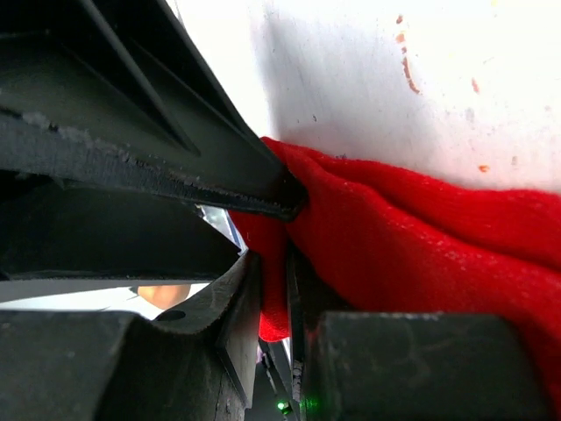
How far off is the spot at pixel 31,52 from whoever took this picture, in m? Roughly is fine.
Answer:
0.07 meters or so.
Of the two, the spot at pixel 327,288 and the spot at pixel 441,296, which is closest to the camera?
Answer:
That would be the spot at pixel 441,296.
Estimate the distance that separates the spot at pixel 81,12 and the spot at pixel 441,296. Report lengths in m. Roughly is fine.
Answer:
I'd say 0.10 meters.
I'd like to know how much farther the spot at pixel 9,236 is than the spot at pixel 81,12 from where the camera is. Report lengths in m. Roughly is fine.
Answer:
Roughly 0.02 meters farther from the camera.
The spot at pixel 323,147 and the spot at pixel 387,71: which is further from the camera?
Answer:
I'd go with the spot at pixel 323,147.
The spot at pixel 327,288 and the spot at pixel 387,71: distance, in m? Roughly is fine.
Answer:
It comes to 0.06 meters.
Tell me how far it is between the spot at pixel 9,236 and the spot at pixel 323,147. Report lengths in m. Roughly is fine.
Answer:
The distance is about 0.09 meters.
